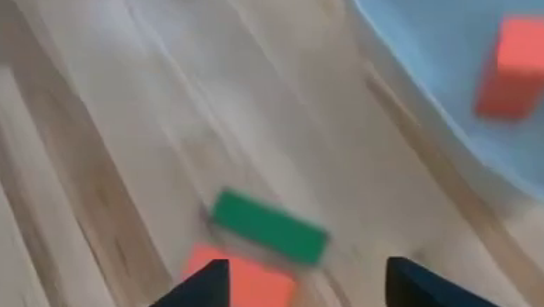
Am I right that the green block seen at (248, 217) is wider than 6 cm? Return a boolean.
false
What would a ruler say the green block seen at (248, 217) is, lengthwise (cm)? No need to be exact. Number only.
8
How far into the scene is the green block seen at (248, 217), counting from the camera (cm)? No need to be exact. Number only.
29
